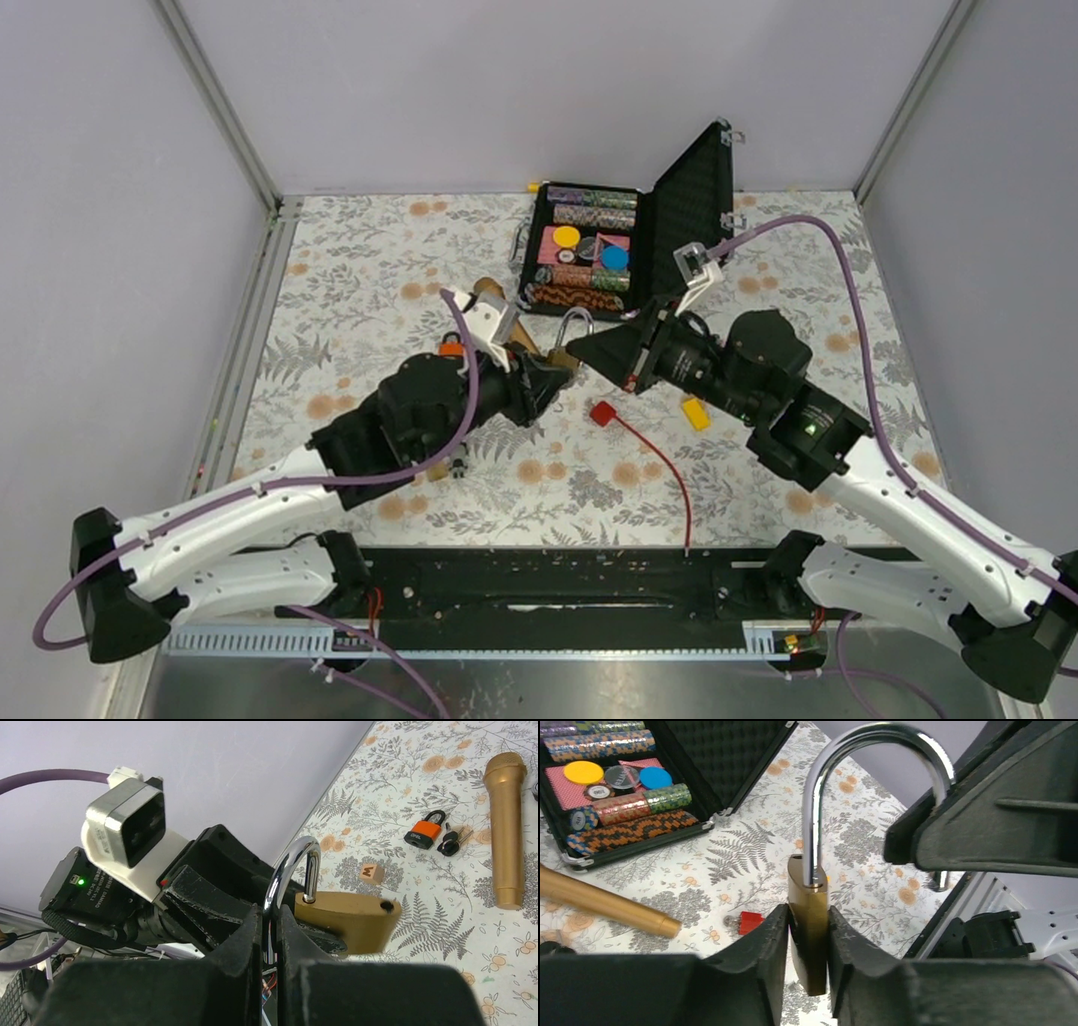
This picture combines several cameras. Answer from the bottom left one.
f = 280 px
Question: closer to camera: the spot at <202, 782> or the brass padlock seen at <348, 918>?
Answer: The brass padlock seen at <348, 918> sits closer.

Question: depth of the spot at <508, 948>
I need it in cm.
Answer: It's roughly 34 cm from the lens.

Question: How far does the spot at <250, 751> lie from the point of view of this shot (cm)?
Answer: Looks like 71 cm.

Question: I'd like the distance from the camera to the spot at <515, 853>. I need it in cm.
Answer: The camera is 35 cm from the spot at <515, 853>.

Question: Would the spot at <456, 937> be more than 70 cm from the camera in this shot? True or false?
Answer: false

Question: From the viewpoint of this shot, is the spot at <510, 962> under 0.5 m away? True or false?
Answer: true

